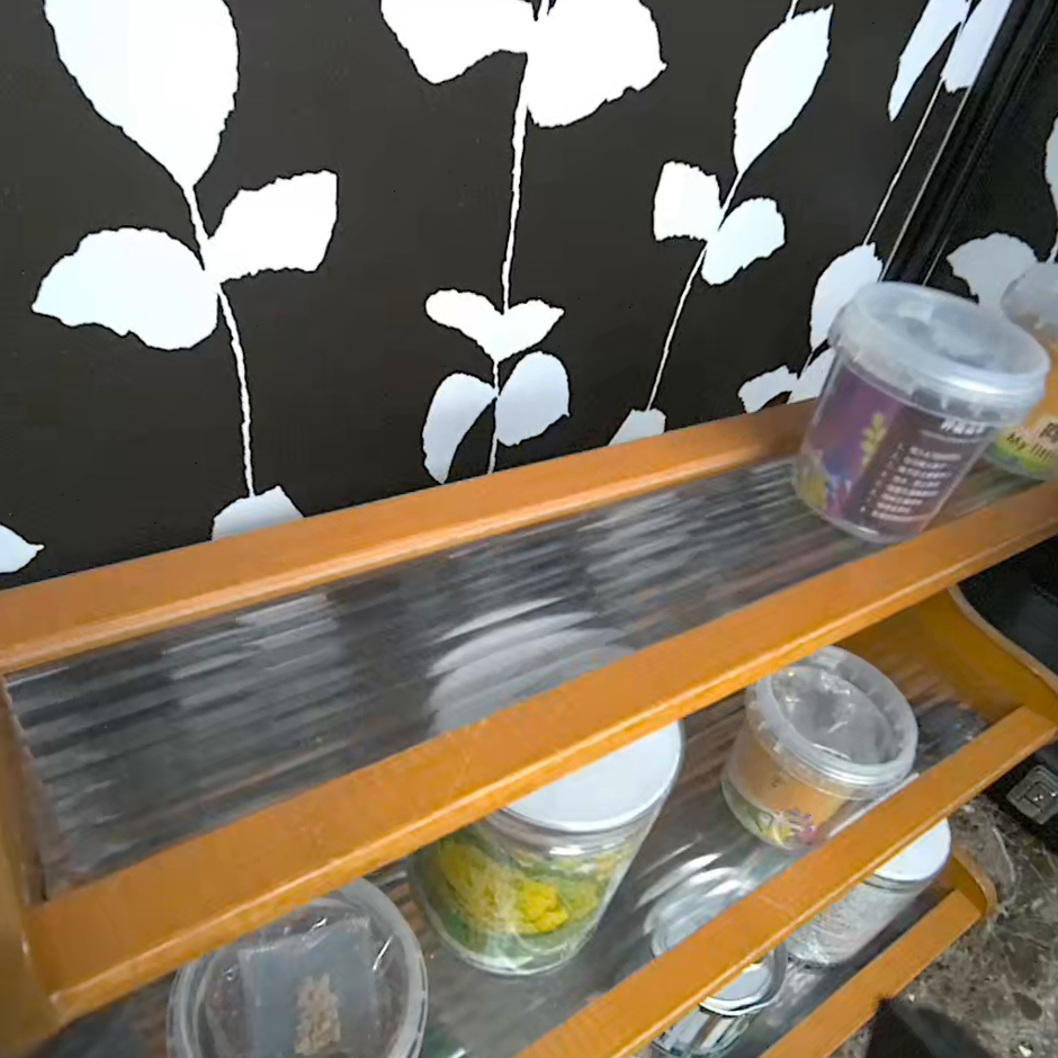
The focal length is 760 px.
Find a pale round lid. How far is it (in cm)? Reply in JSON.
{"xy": [942, 349], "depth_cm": 24.0}
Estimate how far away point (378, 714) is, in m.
0.19
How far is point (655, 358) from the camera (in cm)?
67.2
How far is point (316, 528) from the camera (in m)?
0.23
